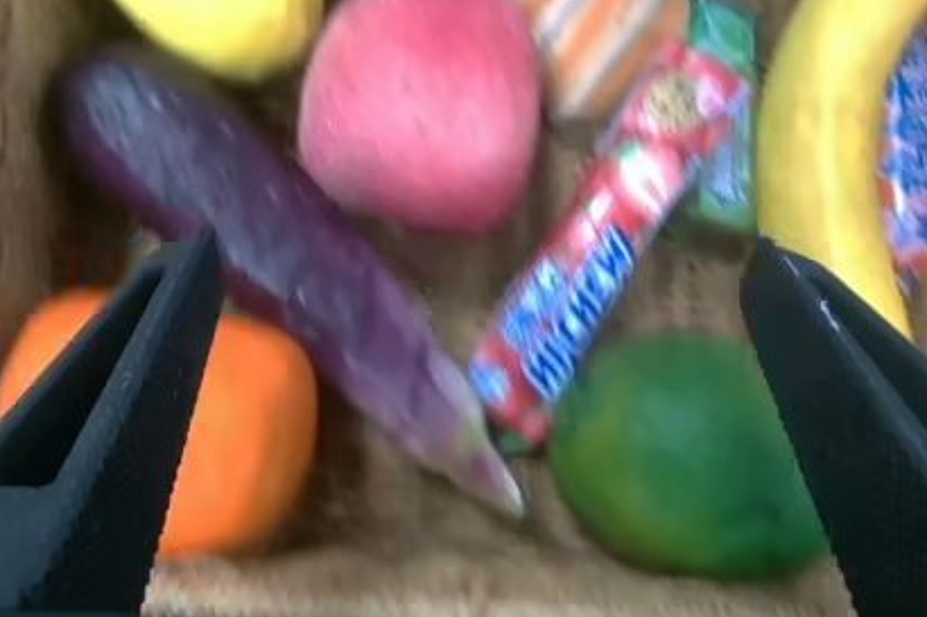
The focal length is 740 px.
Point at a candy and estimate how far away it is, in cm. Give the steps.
Location: (665, 136)
Opposite edges: (493, 420), (710, 58)
Size in pixels = sqrt((710 - 493)^2 + (420 - 58)^2) = 422 px
Physical size: about 12.6 cm
Depth = focal length * physical size / size in pixels = 740 * 12.6 / 422 = 22.1 cm
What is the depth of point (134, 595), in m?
0.09
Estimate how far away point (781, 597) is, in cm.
17.5
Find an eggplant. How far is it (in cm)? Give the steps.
Location: (168, 148)
Opposite edges: (77, 64), (492, 441)
Size in pixels = sqrt((492 - 77)^2 + (441 - 64)^2) = 561 px
Physical size: about 15.4 cm
Depth = focal length * physical size / size in pixels = 740 * 15.4 / 561 = 20.3 cm
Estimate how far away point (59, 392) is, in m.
0.09
